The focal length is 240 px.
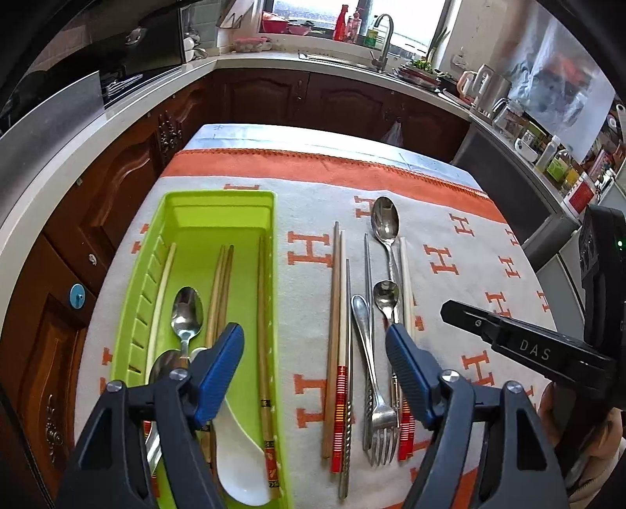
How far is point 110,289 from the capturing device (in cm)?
18.1

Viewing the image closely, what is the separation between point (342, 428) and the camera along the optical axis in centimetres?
15.3

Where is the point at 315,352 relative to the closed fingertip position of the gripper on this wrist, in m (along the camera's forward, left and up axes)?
(0.061, -0.003, -0.038)

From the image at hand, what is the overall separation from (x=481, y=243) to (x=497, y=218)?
0.500 ft

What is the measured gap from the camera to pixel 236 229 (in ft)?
0.82

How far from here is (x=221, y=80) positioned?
0.65 meters

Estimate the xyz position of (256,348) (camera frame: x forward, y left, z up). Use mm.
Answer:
(182, 44, -66)

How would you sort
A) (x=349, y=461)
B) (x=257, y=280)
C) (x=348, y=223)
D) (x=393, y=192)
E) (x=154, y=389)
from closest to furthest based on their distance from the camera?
(x=154, y=389), (x=349, y=461), (x=257, y=280), (x=348, y=223), (x=393, y=192)

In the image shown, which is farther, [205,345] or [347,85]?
[347,85]

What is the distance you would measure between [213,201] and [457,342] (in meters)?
0.30

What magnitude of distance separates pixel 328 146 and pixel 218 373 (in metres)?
0.43

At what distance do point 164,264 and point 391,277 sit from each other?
23.4 cm

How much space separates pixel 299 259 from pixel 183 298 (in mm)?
119

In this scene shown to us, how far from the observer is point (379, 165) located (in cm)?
38.6

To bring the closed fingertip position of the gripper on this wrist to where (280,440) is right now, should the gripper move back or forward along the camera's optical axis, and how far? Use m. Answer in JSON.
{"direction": "back", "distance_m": 0.021}

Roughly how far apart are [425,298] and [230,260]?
0.21 metres

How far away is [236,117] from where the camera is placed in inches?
30.93

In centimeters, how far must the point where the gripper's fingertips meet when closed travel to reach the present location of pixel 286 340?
7.1

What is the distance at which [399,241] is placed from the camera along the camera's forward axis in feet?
0.92

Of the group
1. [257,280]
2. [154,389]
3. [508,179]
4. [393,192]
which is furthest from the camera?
[508,179]

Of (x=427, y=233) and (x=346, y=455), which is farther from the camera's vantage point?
(x=427, y=233)

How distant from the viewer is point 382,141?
0.90 meters

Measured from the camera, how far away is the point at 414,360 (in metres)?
0.08

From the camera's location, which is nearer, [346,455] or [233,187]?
[346,455]

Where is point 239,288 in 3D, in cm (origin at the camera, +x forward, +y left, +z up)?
(21.0, 6.5, -2.1)

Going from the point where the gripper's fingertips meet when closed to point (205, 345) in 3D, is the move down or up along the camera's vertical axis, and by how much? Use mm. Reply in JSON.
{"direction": "down", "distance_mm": 28}

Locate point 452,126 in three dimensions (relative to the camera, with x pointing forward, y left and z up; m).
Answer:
(0.813, -0.635, 0.627)
